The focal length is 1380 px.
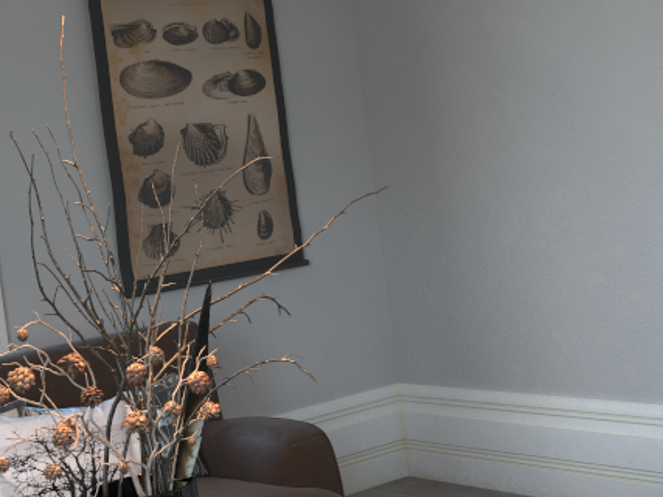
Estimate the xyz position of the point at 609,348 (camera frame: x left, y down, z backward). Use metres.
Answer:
(-0.90, 0.33, -4.50)

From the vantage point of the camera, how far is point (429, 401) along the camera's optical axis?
520 cm

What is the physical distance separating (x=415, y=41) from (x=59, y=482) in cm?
230

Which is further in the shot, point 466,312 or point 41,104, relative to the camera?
point 466,312

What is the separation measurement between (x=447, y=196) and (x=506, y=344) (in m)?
0.58

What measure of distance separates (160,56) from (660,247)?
178 cm

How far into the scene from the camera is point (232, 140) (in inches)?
192

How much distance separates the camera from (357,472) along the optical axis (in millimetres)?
5185

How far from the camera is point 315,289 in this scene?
514 cm

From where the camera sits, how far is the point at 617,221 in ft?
14.4

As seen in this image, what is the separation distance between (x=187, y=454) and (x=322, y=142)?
116 inches

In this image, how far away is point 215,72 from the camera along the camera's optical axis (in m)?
4.84

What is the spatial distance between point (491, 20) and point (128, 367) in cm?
279

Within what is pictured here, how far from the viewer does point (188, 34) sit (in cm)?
477

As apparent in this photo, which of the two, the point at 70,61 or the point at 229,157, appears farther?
the point at 229,157

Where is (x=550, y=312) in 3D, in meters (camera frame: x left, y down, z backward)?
(-0.74, 0.22, -4.69)

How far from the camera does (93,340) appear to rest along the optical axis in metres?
3.95

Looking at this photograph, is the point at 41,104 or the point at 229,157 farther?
the point at 229,157

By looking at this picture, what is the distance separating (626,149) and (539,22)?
54cm

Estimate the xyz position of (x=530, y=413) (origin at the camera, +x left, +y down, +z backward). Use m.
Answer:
(-0.69, 0.57, -4.80)

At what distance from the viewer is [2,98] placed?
4.38 meters
